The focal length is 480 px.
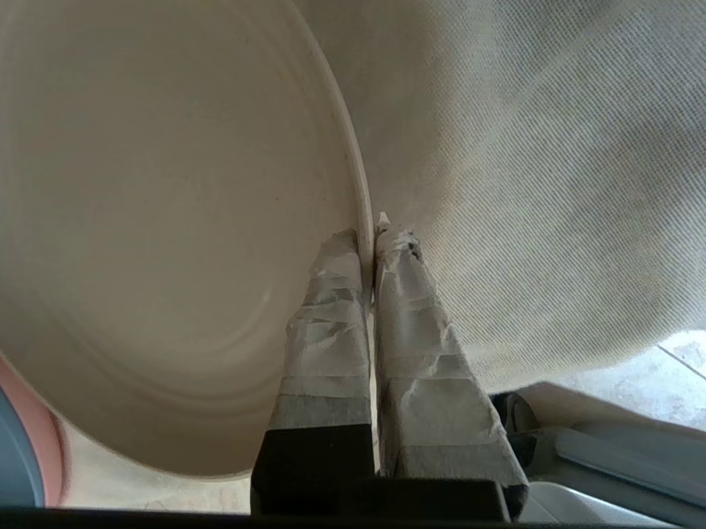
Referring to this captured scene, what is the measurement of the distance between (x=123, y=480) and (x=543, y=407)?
1.722ft

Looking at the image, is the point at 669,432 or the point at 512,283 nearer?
the point at 512,283

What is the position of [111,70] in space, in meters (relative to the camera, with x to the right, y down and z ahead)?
(-0.093, -0.074, 0.175)

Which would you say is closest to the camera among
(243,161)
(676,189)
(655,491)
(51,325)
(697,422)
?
(676,189)

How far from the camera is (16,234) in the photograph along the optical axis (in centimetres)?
20.3

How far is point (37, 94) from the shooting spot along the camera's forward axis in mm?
184

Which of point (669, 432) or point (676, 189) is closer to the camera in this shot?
point (676, 189)

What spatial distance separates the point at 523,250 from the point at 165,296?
15.1 cm

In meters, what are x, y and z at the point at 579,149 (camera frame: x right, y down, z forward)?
(0.054, -0.028, 0.116)

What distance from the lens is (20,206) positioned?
0.201m

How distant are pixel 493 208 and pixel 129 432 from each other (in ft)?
0.564

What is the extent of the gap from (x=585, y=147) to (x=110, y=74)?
0.547 feet

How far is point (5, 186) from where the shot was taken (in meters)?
0.197

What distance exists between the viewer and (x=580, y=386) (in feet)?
2.034

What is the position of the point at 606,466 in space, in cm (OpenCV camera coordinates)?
(21.3, 17.0, 40.5)

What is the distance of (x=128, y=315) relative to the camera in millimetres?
209

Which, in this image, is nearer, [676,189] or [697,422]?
[676,189]

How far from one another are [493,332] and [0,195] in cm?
21.0

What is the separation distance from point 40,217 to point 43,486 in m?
0.161

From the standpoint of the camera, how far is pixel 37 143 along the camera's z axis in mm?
193

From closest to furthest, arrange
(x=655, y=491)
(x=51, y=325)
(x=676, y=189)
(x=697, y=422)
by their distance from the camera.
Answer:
(x=676, y=189)
(x=51, y=325)
(x=655, y=491)
(x=697, y=422)

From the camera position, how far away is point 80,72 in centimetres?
17.8

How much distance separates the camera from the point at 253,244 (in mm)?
181
